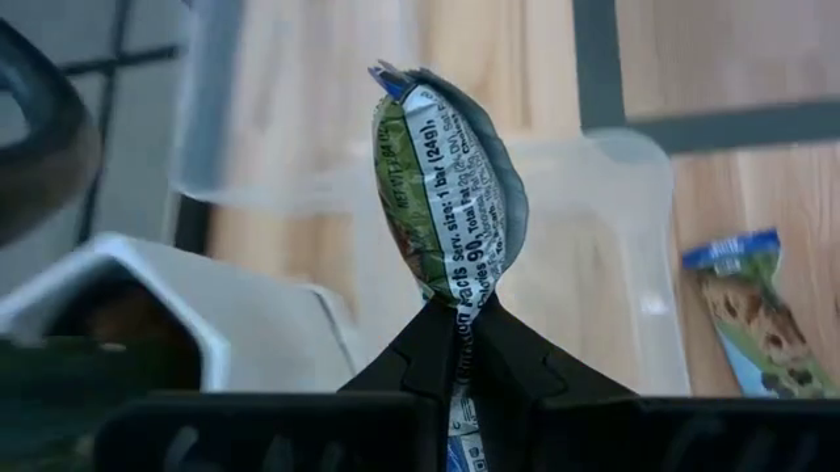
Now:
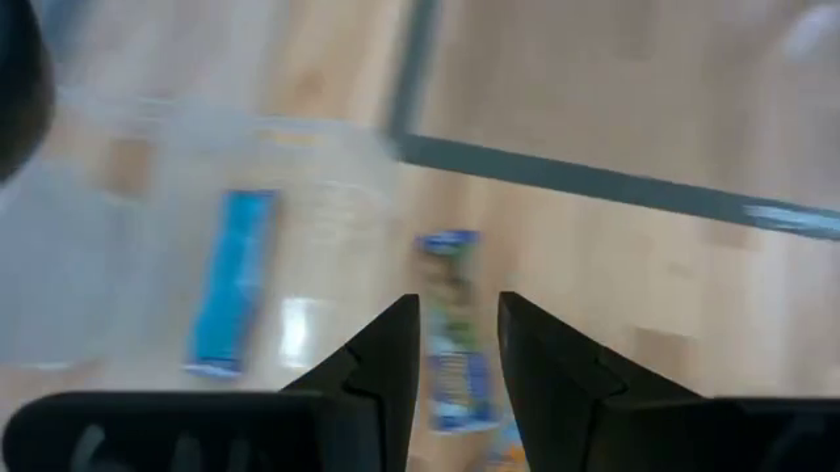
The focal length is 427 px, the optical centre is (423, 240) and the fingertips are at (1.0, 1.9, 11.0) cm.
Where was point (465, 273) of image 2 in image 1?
[776, 295]
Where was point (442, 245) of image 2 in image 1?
[729, 262]
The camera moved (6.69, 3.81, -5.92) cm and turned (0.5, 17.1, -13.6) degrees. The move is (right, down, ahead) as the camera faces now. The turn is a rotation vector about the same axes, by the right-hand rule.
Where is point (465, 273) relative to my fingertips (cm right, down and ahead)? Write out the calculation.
In image 1: (776, 295)
Lens distortion: small
Without the rotation = (776, 295) rotated by (-0.5, -17.1, 13.6) degrees = (583, 345)
Parallax in x = 583 − 465 = 118 px
Pixels from centre = 583 − 423 = 160 px
Depth = (focal length × move right − pixels from centre × move ahead) ÷ parallax = (427 × 6.69 − 160 × (-5.92)) ÷ 118 = (2856.63 − (-947.2)) ÷ 118 = 3803.83 ÷ 118 = 32.2 cm
Right of the camera = (x − centre x) × depth ÷ focal length = (465 − 423) × 32.2 ÷ 427 = 3.2 cm
Down from the camera = (y − centre y) × depth ÷ focal length = (273 − 240) × 32.2 ÷ 427 = 2.5 cm
From the fingertips = (right, down, depth) − fingertips = (3.2, 2.5, 32.2) − (1.0, 1.9, 11.0) = (2.2, 0.6, 21.2) cm
If I closed now, would that point be between the fingertips? no
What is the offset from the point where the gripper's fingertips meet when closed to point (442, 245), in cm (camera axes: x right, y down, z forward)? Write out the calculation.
In image 1: (729, 262)
Lens distortion: small
Without the rotation = (729, 262) rotated by (-0.5, -17.1, 13.6) degrees = (556, 310)
Parallax in x = 556 − 442 = 114 px
Pixels from centre = 556 − 423 = 133 px
Depth = (focal length × move right − pixels from centre × move ahead) ÷ parallax = (427 × 6.69 − 133 × (-5.92)) ÷ 114 = (2856.63 − (-787.36)) ÷ 114 = 3643.99 ÷ 114 = 32.0 cm
Right of the camera = (x − centre x) × depth ÷ focal length = (442 − 423) × 32.0 ÷ 427 = 1.4 cm
Down from the camera = (y − centre y) × depth ÷ focal length = (245 − 240) × 32.0 ÷ 427 = 0.4 cm
From the fingertips = (right, down, depth) − fingertips = (1.4, 0.4, 32.0) − (1.0, 1.9, 11.0) = (0.4, -1.5, 21.0) cm
If I closed now, would that point be between the fingertips? no
